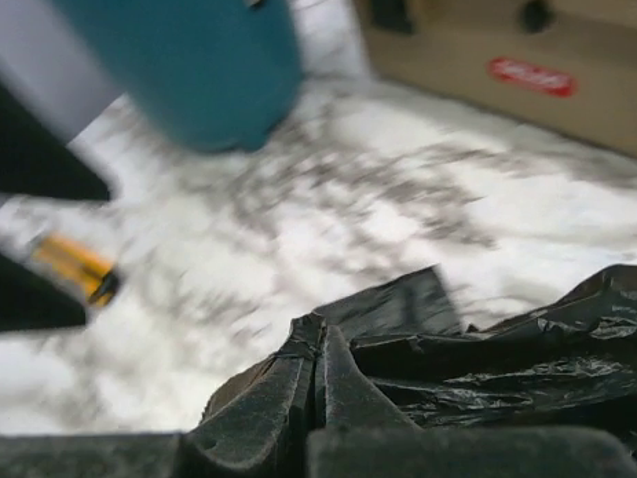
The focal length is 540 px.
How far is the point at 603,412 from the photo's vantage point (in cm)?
16.9

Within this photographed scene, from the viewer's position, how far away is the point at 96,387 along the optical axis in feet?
1.602

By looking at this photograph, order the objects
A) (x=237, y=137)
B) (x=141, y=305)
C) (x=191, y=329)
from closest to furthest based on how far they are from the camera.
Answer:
1. (x=191, y=329)
2. (x=141, y=305)
3. (x=237, y=137)

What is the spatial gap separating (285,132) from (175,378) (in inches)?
11.53

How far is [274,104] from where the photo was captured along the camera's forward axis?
0.585 m

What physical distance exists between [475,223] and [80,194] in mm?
336

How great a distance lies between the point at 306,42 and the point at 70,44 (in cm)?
30.2

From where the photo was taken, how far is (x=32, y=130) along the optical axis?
0.229 meters

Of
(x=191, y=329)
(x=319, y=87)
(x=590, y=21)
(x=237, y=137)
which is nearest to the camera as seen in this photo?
(x=590, y=21)

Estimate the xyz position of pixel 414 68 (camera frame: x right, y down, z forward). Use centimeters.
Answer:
(10.0, -17.6, 56.2)

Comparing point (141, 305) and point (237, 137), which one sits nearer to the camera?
point (141, 305)

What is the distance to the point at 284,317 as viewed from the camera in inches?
18.72

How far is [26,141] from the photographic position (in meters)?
0.230

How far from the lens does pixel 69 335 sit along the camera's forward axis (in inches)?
20.96

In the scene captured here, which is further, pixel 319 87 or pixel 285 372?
pixel 319 87

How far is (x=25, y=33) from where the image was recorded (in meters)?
0.673

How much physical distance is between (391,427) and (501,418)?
0.351 ft

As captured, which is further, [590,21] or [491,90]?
[491,90]

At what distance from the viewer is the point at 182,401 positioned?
1.497 feet

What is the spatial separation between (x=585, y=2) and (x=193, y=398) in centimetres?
41.9

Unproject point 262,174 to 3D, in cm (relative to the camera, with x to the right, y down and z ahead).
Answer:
(-6.0, -6.9, 58.6)

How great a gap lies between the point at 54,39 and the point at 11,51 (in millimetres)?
54

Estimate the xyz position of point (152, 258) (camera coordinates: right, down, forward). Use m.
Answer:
(-0.170, 0.020, 0.561)
